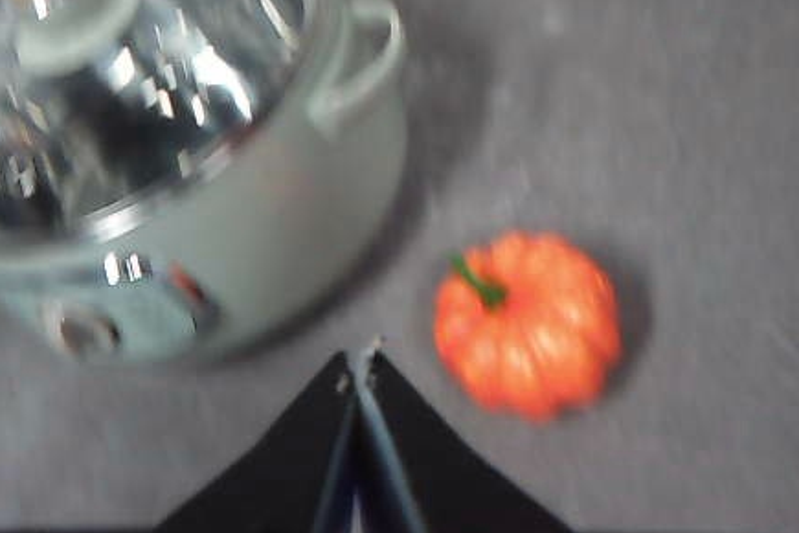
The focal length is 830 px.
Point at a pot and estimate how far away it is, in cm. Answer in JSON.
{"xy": [162, 146], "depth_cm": 55.6}
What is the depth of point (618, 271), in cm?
40.3
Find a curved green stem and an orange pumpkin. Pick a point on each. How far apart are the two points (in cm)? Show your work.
Curved green stem: pixel (493, 293), depth ≈ 35.5 cm
Orange pumpkin: pixel (524, 324), depth ≈ 34.7 cm
Difference across the image ≈ 1.7 cm
Depth difference = 35.5 - 34.7 = 0.8 cm
Distance = sqrt(difference across the image^2 + depth difference^2) = sqrt(1.7^2 + 0.8^2) = 1.9 cm
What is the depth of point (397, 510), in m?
0.089
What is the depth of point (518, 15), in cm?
53.5
